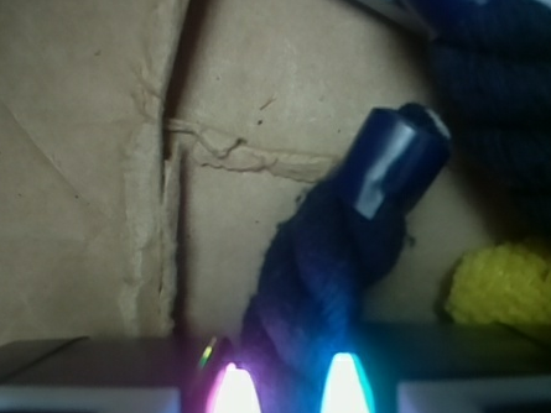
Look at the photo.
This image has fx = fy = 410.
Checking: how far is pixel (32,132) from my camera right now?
about 0.073 meters
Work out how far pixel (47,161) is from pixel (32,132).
about 0.006 meters
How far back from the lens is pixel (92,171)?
about 0.071 meters
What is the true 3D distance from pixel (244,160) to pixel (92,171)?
about 0.027 meters
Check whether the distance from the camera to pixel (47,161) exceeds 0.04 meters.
yes
